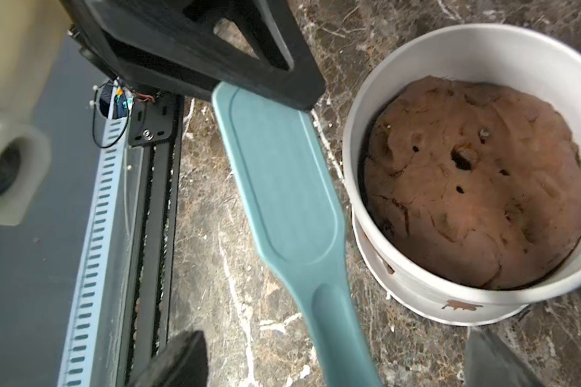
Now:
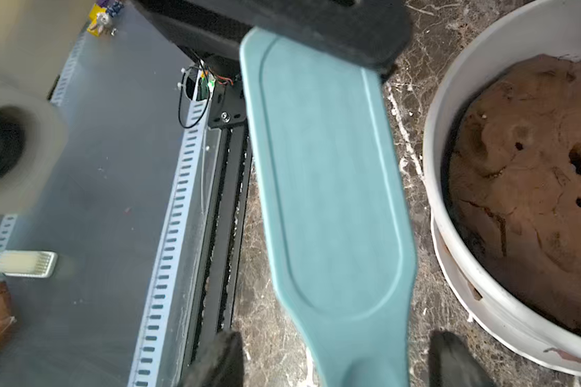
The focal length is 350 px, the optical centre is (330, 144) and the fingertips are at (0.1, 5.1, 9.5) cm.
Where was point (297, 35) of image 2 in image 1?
[252, 88]
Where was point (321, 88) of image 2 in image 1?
[271, 122]
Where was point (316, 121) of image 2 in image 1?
[272, 143]
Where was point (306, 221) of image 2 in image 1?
[276, 210]
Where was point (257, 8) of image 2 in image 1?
[226, 70]
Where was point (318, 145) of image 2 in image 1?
[276, 158]
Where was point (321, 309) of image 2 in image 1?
[291, 260]
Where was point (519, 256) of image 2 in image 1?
[419, 234]
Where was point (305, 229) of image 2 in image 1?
[274, 213]
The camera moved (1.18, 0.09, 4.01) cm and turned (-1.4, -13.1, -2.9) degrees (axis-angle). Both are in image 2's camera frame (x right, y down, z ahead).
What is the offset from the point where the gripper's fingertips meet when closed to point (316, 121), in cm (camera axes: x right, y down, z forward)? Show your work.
Same point in image 1: (272, 143)
Lens distortion: small
Without the rotation = (272, 143) rotated by (1.4, 13.1, 2.9) degrees = (353, 134)
Parallax in x = 353 - 316 = 37 px
Pixels from centre = 353 - 330 = 23 px
Depth = (focal length · move right - pixels from centre · move ahead) / parallax = (350 · 1.18 - 23 · 4.01) / 37 = (413 - 92.23) / 37 = 320.77 / 37 = 8.7 cm
Right of the camera = (x - centre x) · depth / focal length = (316 - 330) · 8.7 / 350 = -0.3 cm
Down from the camera = (y - centre y) · depth / focal length = (121 - 144) · 8.7 / 350 = -0.6 cm
From the fingertips = (right, down, depth) - fingertips = (-0.3, -0.6, 8.7) - (0.1, 5.1, 9.5) = (-0.4, -5.7, -0.8) cm
Between the fingers? no
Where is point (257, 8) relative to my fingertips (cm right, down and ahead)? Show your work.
Same point in image 1: (226, 70)
Lens distortion: small
Without the rotation = (226, 70) rotated by (1.4, 13.1, 2.9) degrees = (312, 61)
Parallax in x = 312 - 257 = 55 px
Pixels from centre = 312 - 330 = -18 px
Depth = (focal length · move right - pixels from centre · move ahead) / parallax = (350 · 1.18 - (-18) · 4.01) / 55 = (413 - (-72.18)) / 55 = 485.18 / 55 = 8.8 cm
Right of the camera ≈ -1.8 cm
Down from the camera ≈ -3.2 cm
From the fingertips = (right, down, depth) - fingertips = (-1.8, -3.2, 8.8) - (0.1, 5.1, 9.5) = (-1.9, -8.3, -0.7) cm
Between the fingers? no
